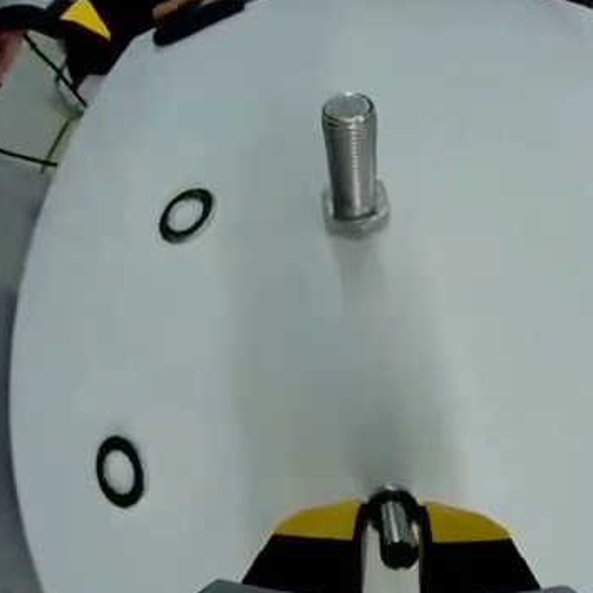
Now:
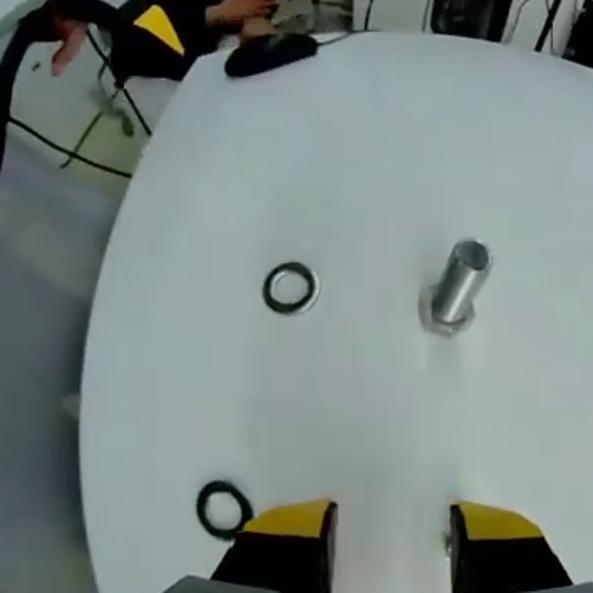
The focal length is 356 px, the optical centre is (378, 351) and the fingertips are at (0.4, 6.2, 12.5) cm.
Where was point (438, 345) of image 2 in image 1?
[347, 251]
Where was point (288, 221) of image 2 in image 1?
[205, 160]
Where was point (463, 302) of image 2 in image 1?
[363, 183]
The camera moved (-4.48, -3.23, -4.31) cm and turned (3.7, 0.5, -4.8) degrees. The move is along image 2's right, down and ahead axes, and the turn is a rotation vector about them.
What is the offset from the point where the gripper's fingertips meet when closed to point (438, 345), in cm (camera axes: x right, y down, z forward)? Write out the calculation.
In image 1: (347, 251)
Lens distortion: small
Corrected for the turn = (347, 251) rotated by (-3.7, -0.5, 4.8) degrees = (352, 273)
Disparity in x = 352 - 438 = -86 px
Pixels from centre = 352 - 378 = -26 px
Depth = (focal length * move right - pixels from centre * move ahead) / disparity = (356 * (-4.48) - (-26) * (-4.31)) / (-86) = (-1594.88 - 112.06) / (-86) = -1706.94 / (-86) = 19.8 cm
Right of the camera = (x - centre x) * depth / focal length = (438 - 378) * 19.8 / 356 = 3.3 cm
Down from the camera = (y - centre y) * depth / focal length = (345 - 351) * 19.8 / 356 = -0.3 cm
From the fingertips = (right, down, depth) - fingertips = (3.3, -0.3, 19.8) - (0.4, 6.2, 12.5) = (2.9, -6.5, 7.3) cm
Between the fingers? no
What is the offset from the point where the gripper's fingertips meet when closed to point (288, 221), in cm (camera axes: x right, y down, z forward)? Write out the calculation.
In image 1: (205, 160)
Lens distortion: too large to triangulate
Depth by eye ≈ 22.4 cm
Right of the camera ≈ -6.0 cm
Down from the camera ≈ -8.7 cm
From the fingertips = (right, down, depth) - fingertips = (-6.0, -8.7, 22.4) - (0.4, 6.2, 12.5) = (-6.4, -14.9, 9.9) cm
Between the fingers? no
